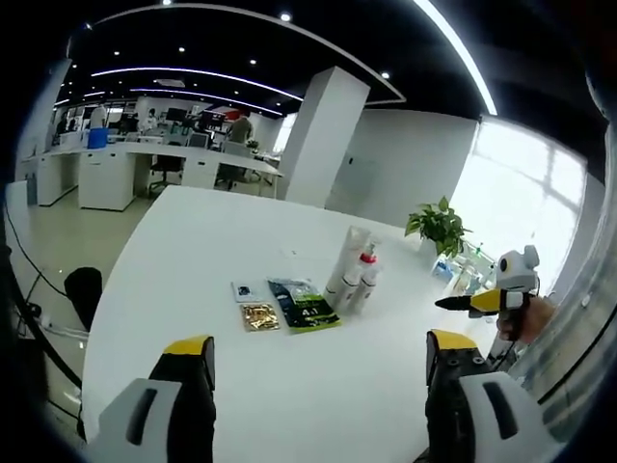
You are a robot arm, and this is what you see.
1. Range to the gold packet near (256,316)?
Around 13.3 in.
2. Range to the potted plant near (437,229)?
Around 37.9 in.
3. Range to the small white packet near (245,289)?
Around 15.4 in.
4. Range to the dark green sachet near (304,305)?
Around 16.0 in.
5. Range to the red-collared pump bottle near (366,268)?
Around 16.4 in.
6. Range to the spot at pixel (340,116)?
Around 95.9 in.
